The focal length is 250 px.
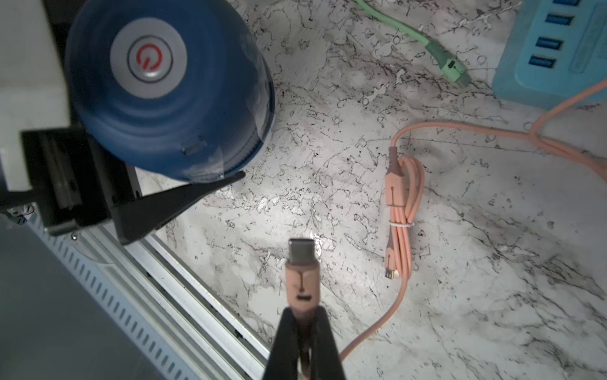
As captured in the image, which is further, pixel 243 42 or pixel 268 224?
pixel 268 224

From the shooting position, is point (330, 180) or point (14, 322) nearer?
point (330, 180)

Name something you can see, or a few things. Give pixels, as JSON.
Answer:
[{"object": "sharp peach cable plug", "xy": [301, 270]}]

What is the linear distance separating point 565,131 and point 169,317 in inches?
15.43

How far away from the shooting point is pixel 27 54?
70 millimetres

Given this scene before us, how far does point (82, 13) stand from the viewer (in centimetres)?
9.9

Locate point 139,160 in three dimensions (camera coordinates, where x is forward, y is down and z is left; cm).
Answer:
(10.8, -1.2, 7.0)

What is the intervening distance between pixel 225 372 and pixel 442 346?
219mm

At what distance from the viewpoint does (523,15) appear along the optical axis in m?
0.156

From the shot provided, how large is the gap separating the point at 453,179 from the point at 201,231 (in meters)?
0.238

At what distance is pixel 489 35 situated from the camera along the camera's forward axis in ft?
0.571

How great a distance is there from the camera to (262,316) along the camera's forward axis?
25.8cm

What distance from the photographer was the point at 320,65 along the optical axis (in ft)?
0.691

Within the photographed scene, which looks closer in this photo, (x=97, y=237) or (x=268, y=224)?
(x=268, y=224)

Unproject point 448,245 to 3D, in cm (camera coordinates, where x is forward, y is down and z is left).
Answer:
(20.0, 4.0, -11.3)

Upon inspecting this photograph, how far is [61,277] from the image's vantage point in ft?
1.133

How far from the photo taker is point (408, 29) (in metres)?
0.183

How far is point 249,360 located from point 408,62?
0.982 ft
